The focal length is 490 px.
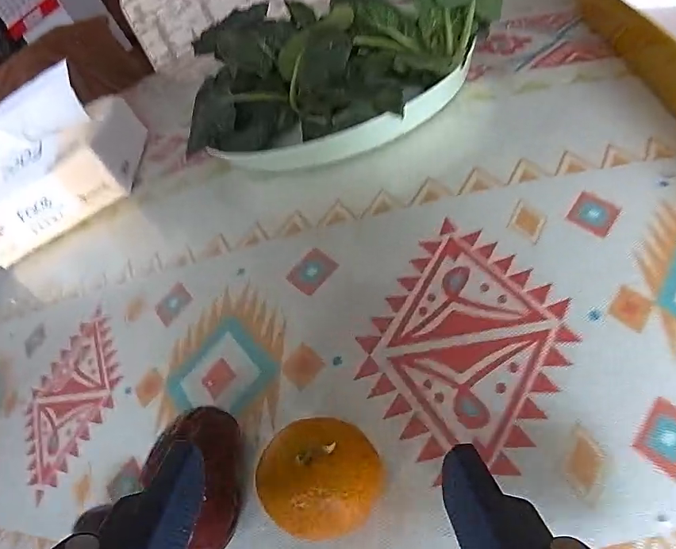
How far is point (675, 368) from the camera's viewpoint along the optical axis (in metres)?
0.117

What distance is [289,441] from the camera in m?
0.118

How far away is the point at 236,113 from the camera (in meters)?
0.246

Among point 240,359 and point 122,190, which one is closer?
point 240,359

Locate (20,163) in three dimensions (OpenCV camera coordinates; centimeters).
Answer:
(-23.2, -8.9, 29.8)

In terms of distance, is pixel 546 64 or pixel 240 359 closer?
pixel 240 359

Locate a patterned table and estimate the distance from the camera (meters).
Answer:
(487, 221), 0.181 meters

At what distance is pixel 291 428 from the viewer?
0.121 meters

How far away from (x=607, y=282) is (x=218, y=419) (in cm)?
13.4

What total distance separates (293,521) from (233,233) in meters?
0.155

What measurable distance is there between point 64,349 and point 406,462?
7.72 inches

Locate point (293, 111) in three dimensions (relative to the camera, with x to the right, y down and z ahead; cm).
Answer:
(-2.2, -8.3, 23.6)

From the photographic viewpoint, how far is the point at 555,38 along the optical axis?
0.258m

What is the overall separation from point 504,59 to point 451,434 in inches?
8.85

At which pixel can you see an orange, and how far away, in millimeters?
(319, 479), 110 millimeters

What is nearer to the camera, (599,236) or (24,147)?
(599,236)

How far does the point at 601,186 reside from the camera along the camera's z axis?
0.171 meters

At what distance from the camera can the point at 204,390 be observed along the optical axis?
0.582ft

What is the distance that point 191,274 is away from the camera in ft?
0.746

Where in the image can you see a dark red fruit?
(212,451)
